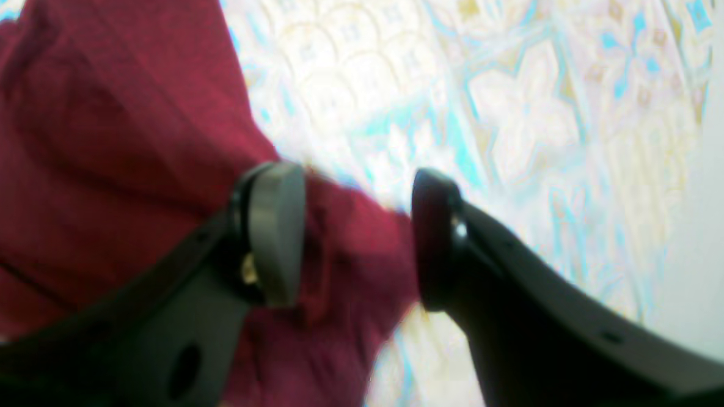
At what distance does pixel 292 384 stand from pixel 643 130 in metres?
0.292

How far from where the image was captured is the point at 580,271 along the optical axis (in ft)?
0.785

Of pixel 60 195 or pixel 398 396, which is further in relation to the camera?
pixel 398 396

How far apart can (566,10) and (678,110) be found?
0.116 metres

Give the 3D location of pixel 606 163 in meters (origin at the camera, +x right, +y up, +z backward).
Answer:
(0.171, 0.028, -0.239)

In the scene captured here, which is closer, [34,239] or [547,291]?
[547,291]

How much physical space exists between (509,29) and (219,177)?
0.199 m

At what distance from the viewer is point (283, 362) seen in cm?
18.9

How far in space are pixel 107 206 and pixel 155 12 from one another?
0.339 feet

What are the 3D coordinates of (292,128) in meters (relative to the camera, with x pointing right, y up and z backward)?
(-0.040, 0.043, -0.193)

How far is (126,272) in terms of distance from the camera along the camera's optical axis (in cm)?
15.3

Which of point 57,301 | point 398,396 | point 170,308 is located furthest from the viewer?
point 398,396

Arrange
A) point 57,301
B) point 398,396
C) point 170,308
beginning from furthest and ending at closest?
1. point 398,396
2. point 57,301
3. point 170,308

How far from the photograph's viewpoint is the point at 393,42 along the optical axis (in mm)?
202

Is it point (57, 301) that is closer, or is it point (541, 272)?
point (541, 272)

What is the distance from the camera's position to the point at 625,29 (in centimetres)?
23.5

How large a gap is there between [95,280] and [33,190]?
58mm

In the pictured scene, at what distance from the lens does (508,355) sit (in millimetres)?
69

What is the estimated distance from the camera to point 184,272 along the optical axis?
0.228 feet

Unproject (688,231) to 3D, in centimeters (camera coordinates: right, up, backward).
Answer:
(24.8, -2.2, -25.9)

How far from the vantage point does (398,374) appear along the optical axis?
0.214 metres

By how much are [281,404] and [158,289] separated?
16.0 cm

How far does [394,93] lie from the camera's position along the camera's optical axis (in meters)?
0.204
